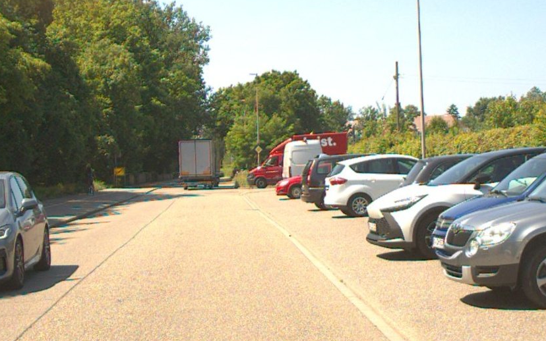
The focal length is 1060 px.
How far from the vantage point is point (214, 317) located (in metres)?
11.0

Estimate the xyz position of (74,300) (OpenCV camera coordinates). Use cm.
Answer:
(-232, 145, 1237)

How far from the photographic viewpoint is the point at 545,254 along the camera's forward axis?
10914mm

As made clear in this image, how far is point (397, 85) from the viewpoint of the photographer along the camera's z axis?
76571 mm

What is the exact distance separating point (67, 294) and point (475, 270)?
16.2 feet

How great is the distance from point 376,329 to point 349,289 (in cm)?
334

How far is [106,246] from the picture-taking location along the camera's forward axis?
2135 centimetres

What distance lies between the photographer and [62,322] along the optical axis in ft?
34.8

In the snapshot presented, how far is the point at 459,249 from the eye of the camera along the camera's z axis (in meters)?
11.6

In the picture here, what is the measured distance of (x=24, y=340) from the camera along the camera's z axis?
964cm

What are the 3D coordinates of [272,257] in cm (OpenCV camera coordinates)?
(0, 141, 1814)

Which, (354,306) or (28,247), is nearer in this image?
(354,306)

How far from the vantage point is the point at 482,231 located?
1127 centimetres

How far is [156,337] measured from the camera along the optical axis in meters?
9.78

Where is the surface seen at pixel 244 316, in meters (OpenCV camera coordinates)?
(-0.30, 1.45, 11.00)

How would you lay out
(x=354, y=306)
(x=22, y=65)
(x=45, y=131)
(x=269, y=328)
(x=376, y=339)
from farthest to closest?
(x=45, y=131) → (x=22, y=65) → (x=354, y=306) → (x=269, y=328) → (x=376, y=339)

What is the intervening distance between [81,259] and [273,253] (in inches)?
132

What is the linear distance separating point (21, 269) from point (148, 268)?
2448 mm

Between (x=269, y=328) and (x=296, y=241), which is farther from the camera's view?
(x=296, y=241)

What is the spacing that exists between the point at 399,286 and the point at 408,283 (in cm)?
22

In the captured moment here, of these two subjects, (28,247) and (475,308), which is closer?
(475,308)

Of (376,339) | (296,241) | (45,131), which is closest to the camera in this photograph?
(376,339)

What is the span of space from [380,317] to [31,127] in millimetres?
52346
